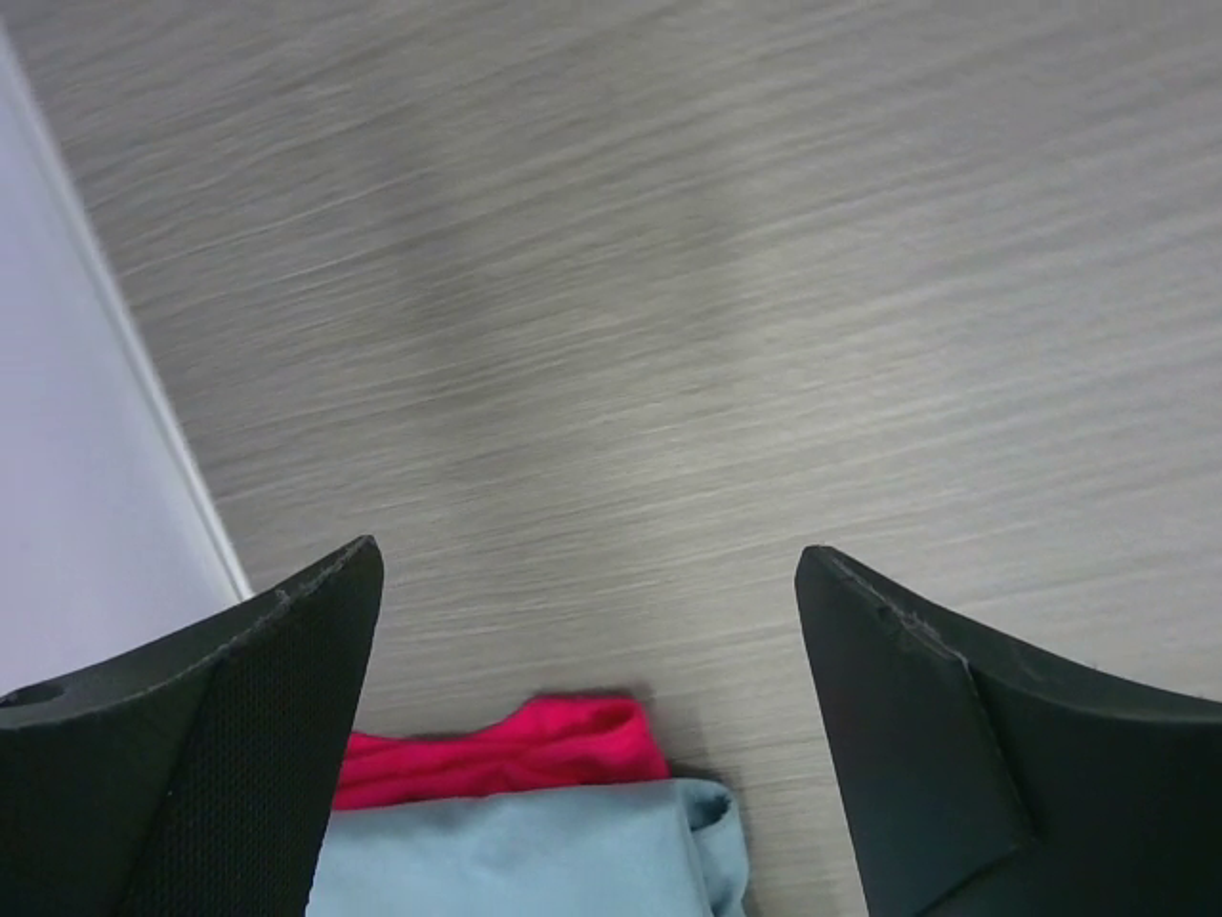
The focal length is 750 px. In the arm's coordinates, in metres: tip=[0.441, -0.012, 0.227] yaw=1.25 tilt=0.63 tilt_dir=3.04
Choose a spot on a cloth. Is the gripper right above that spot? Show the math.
Cloth: at (642, 849)
Going straight down, the gripper lands at: (671, 383)
Gap right in the image ≈ -0.005 m
Gap up in the image ≈ -0.223 m
Image right, in the arm's axes = (cos(yaw), sin(yaw)) = (cos(1.25), sin(1.25)) = (0.315, 0.949)
Image up, in the arm's axes = (-sin(yaw), cos(yaw)) = (-0.949, 0.315)
Move = gap right · image right + gap up · image up = -0.005 · (0.315, 0.949) + (-0.223) · (-0.949, 0.315) = (0.210, -0.075) m
Goal = tip + move = (0.441, -0.012) + (0.210, -0.075) = (0.651, -0.087) m
Distance to move = √(0.210² + (-0.075)²) = 0.223 m
Lined up (within 0.02 m)? 0.223 ≥ 0.02, so no
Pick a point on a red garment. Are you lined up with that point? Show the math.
Red garment: at (562, 740)
Going straight down, the gripper lands at: (671, 383)
Gap right in the image ≈ -0.052 m
Gap up in the image ≈ -0.192 m
Image right, in the arm's axes = (cos(yaw), sin(yaw)) = (cos(1.25), sin(1.25)) = (0.315, 0.949)
Image up, in the arm's axes = (-sin(yaw), cos(yaw)) = (-0.949, 0.315)
Move = gap right · image right + gap up · image up = -0.052 · (0.315, 0.949) + (-0.192) · (-0.949, 0.315) = (0.166, -0.110) m
Goal = tip + move = (0.441, -0.012) + (0.166, -0.110) = (0.607, -0.122) m
Distance to move = √(0.166² + (-0.110)²) = 0.199 m
Lined up (within 0.02 m)? 0.199 ≥ 0.02, so no
